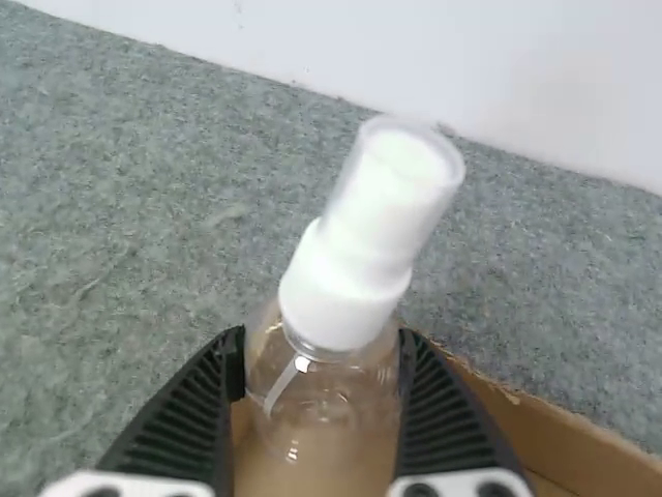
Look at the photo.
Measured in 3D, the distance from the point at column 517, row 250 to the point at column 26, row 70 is four hundred six millimetres.
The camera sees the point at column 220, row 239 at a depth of three hundred nine millimetres.
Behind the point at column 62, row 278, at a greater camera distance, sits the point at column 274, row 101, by one hundred twenty-two millimetres.
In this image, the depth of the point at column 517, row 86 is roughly three hundred seventy millimetres.
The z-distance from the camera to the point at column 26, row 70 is three hundred sixty-nine millimetres.
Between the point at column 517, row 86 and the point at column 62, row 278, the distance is three hundred forty-nine millimetres.
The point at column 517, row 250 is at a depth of three hundred forty-three millimetres.
